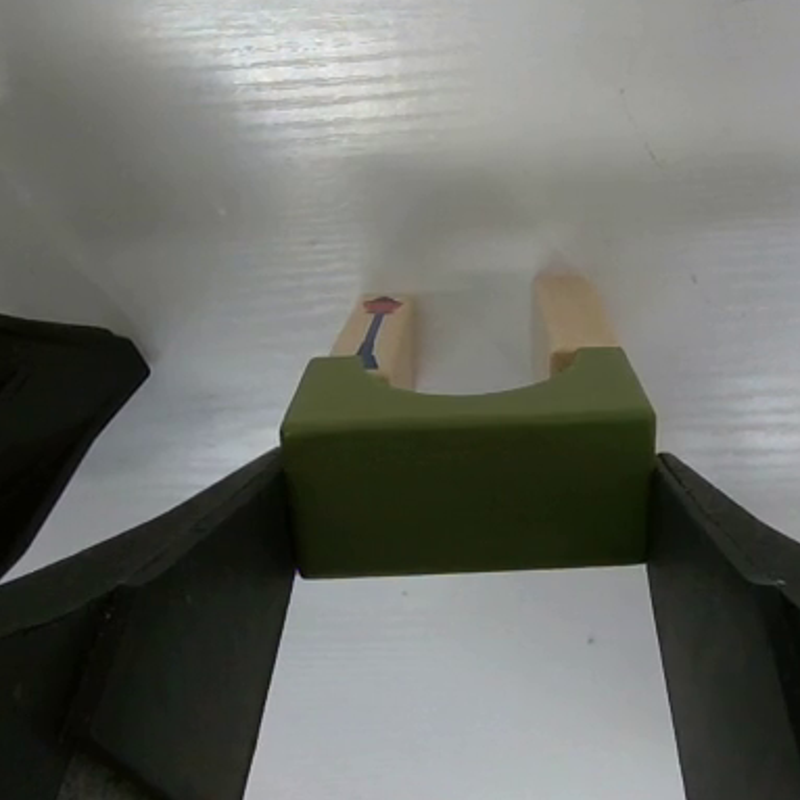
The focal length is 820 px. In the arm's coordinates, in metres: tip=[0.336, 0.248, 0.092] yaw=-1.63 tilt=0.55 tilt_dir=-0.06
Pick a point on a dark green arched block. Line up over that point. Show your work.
Dark green arched block: pixel (443, 445)
Spot straight below the gripper: (470, 471)
Offset right in the picture ≈ -0.004 m
Offset up in the picture ≈ 0.012 m
Picture right, in the arm's axes = (cos(yaw), sin(yaw)) = (cos(-1.63), sin(-1.63)) = (-0.059, -0.998)
Picture up, in the arm's axes = (-sin(yaw), cos(yaw)) = (0.998, -0.059)
Move = offset right × picture right + offset up × picture up = -0.004 × (-0.059, -0.998) + 0.012 × (0.998, -0.059) = (0.012, 0.003) m
Goal = tip + move = (0.336, 0.248) + (0.012, 0.003) = (0.348, 0.251) m
Distance to move = √(0.012² + 0.003²) = 0.012 m
Already lined up (within 0.02 m)? 0.012 < 0.02, so yes
